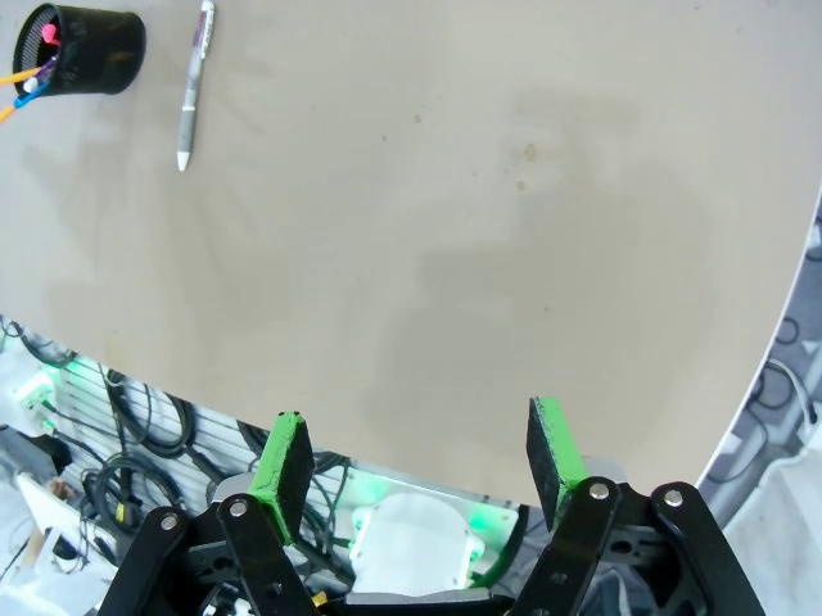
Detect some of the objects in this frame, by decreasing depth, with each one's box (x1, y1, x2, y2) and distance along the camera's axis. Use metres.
silver pen: [177, 0, 214, 172], 0.291 m
black mesh pen holder: [13, 4, 146, 96], 0.263 m

